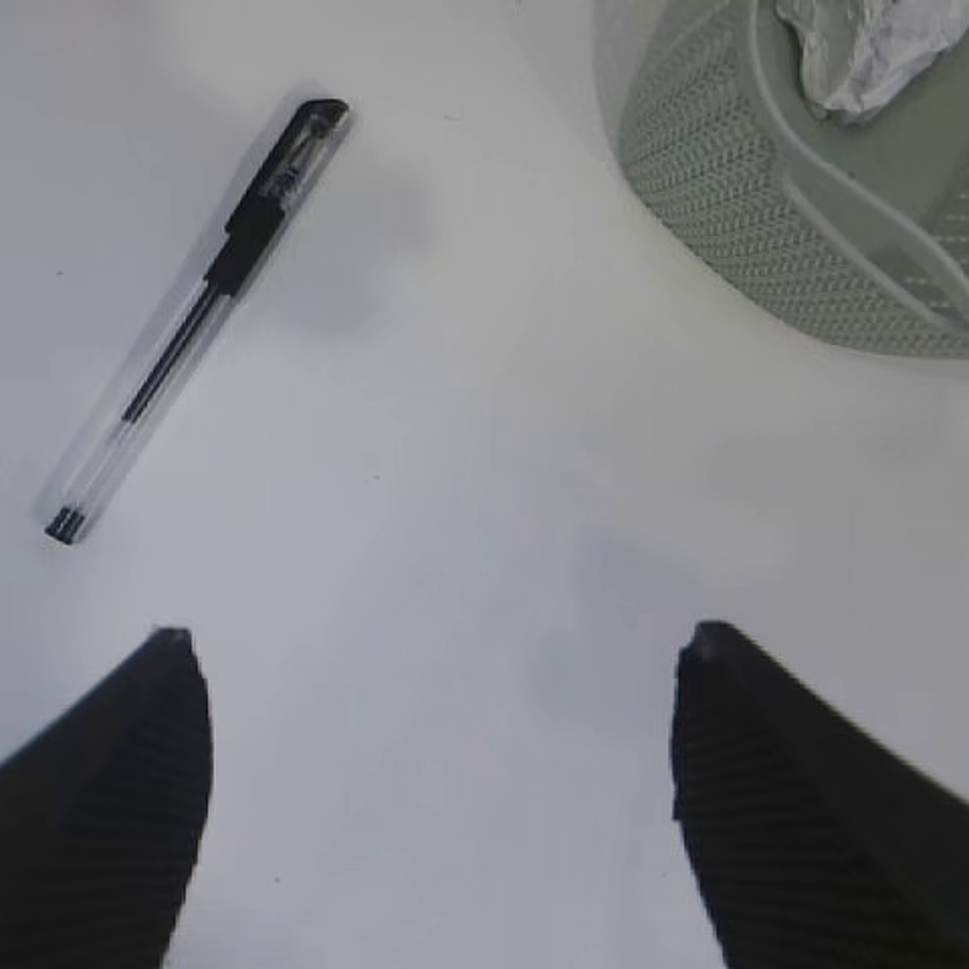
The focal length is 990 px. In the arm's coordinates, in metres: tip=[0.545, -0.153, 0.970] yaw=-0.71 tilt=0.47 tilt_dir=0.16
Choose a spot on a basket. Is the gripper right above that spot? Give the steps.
Basket: pixel (808, 223)
Spot straight below the gripper: (236, 489)
Offset right in the picture ≈ 0.145 m
Offset up in the picture ≈ 0.073 m
Picture right, in the arm's axes = (cos(yaw), sin(yaw)) = (cos(-0.71), sin(-0.71)) = (0.758, -0.652)
Picture up, in the arm's axes = (-sin(yaw), cos(yaw)) = (0.652, 0.758)
Move = offset right * picture right + offset up * picture up = 0.145 * (0.758, -0.652) + 0.073 * (0.652, 0.758) = (0.158, -0.039) m
New position = tip + move = (0.545, -0.153) + (0.158, -0.039) = (0.703, -0.192) m
Length of the move = sqrt(0.158^2 + (-0.039)^2) = 0.163 m
Lined up (within 0.02 m)? 0.163 >= 0.02, so no
